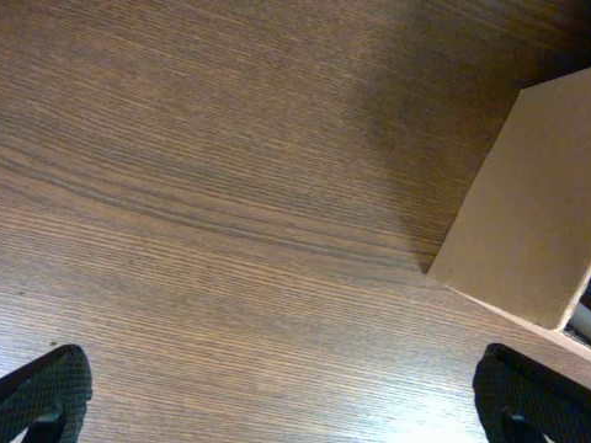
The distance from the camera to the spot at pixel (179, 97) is 223 mm.
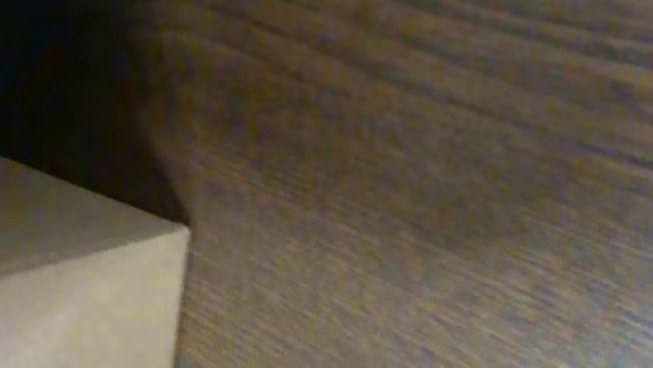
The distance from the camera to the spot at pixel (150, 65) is 152 mm.
